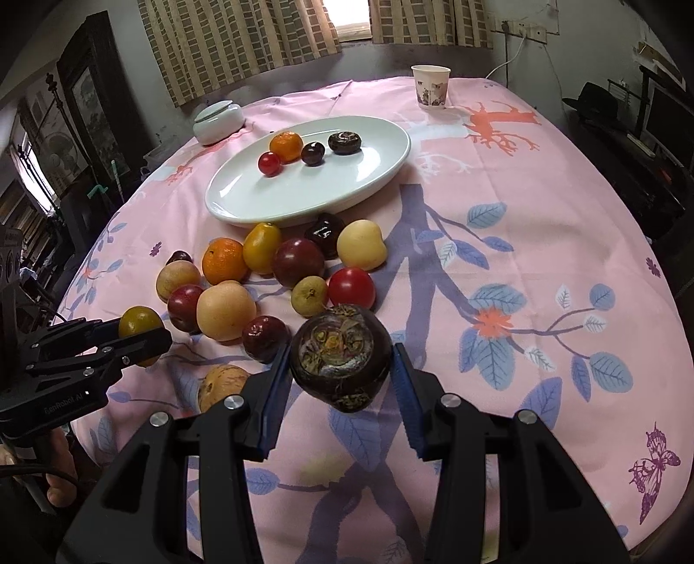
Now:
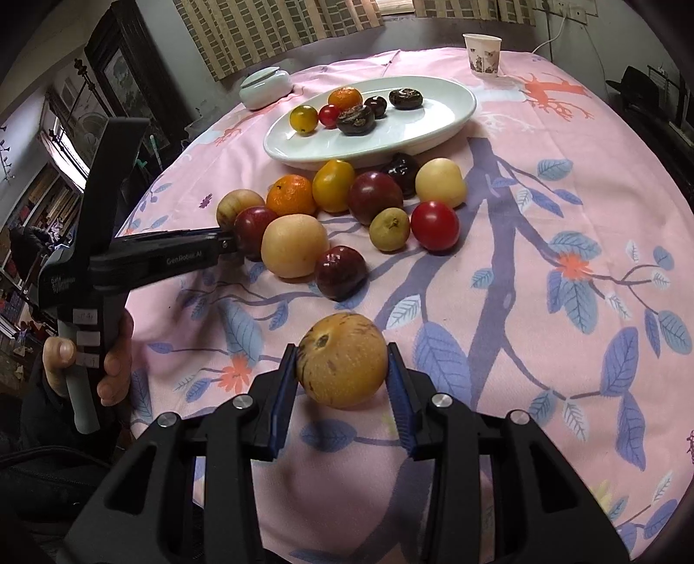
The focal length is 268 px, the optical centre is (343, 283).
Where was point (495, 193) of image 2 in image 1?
[418, 249]
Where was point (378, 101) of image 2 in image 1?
[315, 148]
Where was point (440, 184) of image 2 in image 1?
[358, 248]
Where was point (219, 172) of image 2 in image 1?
[168, 217]
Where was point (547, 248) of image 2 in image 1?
[466, 304]
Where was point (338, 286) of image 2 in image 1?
[262, 353]
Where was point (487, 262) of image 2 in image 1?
[402, 324]
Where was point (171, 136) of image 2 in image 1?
[132, 163]
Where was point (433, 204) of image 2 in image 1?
[349, 272]
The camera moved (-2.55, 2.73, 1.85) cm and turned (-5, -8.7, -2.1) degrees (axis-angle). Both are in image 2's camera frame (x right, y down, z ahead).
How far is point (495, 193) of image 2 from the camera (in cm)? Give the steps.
In image 1: (418, 249)
Lens distortion: too large to triangulate
Depth by eye ≈ 17.3 cm
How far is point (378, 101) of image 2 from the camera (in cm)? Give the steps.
In image 1: (315, 148)
Lens distortion: too large to triangulate
Depth by eye ≈ 27.1 cm
